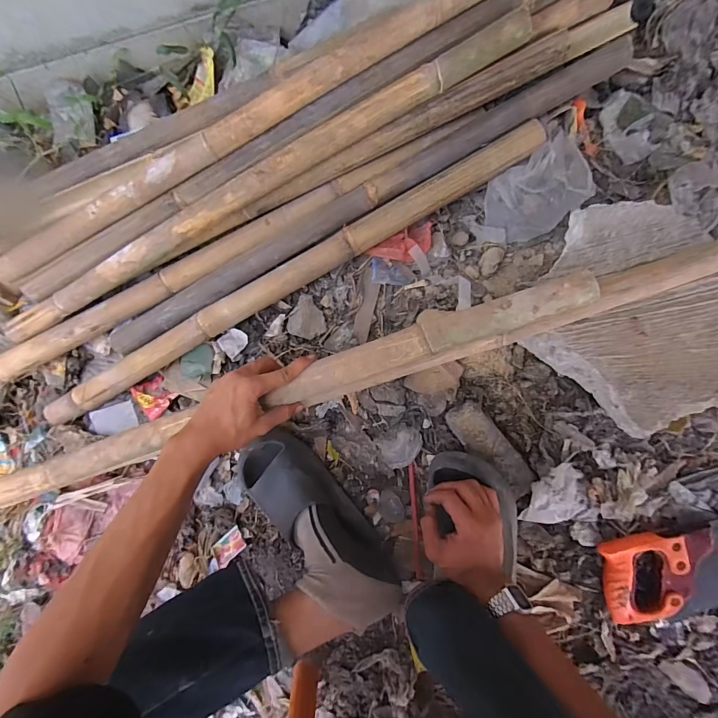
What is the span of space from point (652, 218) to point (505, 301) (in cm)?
24.9

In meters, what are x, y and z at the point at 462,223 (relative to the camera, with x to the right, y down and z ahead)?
(0.170, -0.222, 0.619)

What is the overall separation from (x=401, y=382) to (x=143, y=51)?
2.365 feet

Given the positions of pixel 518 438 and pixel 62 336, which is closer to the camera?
pixel 518 438

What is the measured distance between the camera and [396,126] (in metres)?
0.555

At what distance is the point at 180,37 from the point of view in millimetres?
643

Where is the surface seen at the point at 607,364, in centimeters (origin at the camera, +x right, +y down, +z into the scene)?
(32.3, 0.7, 49.0)

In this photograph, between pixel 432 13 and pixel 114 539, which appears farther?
pixel 432 13

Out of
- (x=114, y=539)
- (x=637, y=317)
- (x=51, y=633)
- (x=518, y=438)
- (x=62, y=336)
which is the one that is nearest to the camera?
(x=51, y=633)

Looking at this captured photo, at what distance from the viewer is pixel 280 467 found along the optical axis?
0.568m

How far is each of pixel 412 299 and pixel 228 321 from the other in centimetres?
30.7

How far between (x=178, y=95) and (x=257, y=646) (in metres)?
0.899

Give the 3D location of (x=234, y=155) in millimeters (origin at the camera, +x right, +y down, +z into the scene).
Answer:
(-186, -306, 565)

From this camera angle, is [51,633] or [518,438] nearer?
[51,633]

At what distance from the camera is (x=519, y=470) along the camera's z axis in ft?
1.744

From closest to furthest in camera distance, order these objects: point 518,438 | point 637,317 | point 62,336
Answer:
point 637,317
point 518,438
point 62,336

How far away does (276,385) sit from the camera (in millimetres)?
452

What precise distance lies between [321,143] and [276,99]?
8.4cm

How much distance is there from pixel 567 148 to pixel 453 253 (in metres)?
0.225

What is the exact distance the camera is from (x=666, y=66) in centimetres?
55.9

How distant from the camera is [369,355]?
0.456 metres

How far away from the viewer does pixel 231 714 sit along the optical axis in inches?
24.05

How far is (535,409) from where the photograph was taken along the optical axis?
566 millimetres
